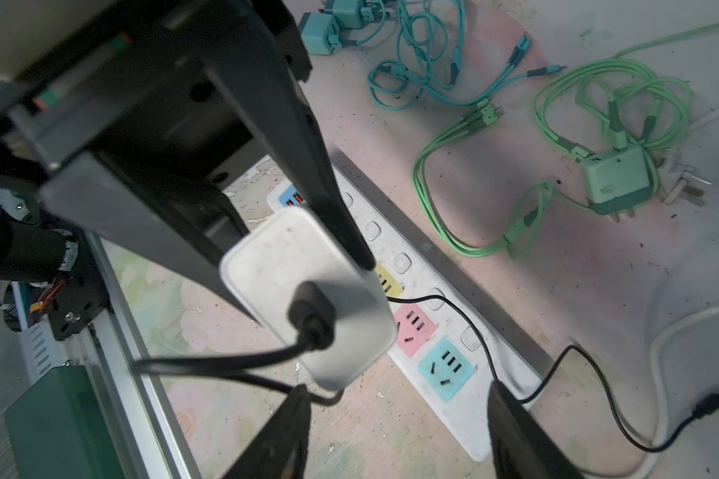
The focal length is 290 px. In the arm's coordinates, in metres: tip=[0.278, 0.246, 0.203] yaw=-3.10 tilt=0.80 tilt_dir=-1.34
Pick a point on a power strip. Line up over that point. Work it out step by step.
Power strip: at (452, 387)
Going straight down, the gripper lands at: (427, 358)
Offset right in the image ~ 0.019 m
Offset up in the image ~ -0.021 m
Image right, in the arm's axes = (cos(yaw), sin(yaw)) = (cos(-3.10), sin(-3.10)) = (-0.999, -0.042)
Image up, in the arm's axes = (-sin(yaw), cos(yaw)) = (0.042, -0.999)
Move = offset right * image right + offset up * image up = 0.019 * (-0.999, -0.042) + (-0.021) * (0.042, -0.999) = (-0.020, 0.020) m
New position = tip + move = (0.278, 0.246) + (-0.020, 0.020) = (0.258, 0.266) m
Distance to move = sqrt((-0.020)**2 + 0.020**2) = 0.028 m
Already lined up (within 0.02 m)? 0.028 >= 0.02, so no
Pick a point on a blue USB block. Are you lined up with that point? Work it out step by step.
Blue USB block: at (318, 28)
Going straight down, the gripper lands at: (427, 358)
Offset right in the image ~ -0.120 m
Offset up in the image ~ 0.358 m
Image right, in the arm's axes = (cos(yaw), sin(yaw)) = (cos(-3.10), sin(-3.10)) = (-0.999, -0.042)
Image up, in the arm's axes = (-sin(yaw), cos(yaw)) = (0.042, -0.999)
Move = offset right * image right + offset up * image up = -0.120 * (-0.999, -0.042) + 0.358 * (0.042, -0.999) = (0.135, -0.353) m
New position = tip + move = (0.278, 0.246) + (0.135, -0.353) = (0.413, -0.107) m
Distance to move = sqrt(0.135**2 + (-0.353)**2) = 0.378 m
Lined up (within 0.02 m)? 0.378 >= 0.02, so no
